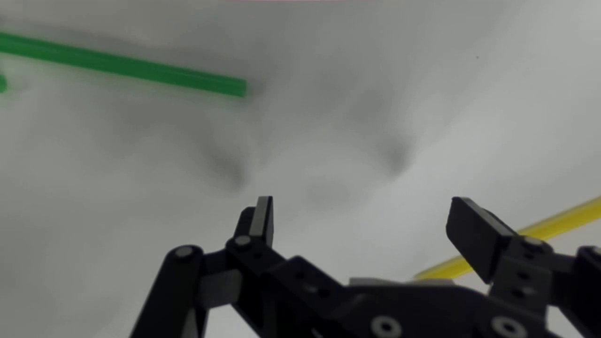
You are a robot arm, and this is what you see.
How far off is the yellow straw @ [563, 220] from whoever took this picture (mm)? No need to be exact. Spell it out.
two hundred millimetres
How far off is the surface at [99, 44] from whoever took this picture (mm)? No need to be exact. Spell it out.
one hundred thirty-nine millimetres
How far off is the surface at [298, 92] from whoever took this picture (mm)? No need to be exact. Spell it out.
one hundred fifty-six millimetres
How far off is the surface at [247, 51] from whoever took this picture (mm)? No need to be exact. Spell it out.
one hundred forty-six millimetres
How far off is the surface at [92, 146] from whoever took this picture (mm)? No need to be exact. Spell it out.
one hundred fifty-eight millimetres
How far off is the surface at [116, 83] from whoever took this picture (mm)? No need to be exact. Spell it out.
one hundred forty-seven millimetres
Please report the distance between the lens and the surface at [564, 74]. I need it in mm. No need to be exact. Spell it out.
one hundred sixty-four millimetres
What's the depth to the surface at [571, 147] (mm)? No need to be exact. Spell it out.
one hundred eighty-three millimetres
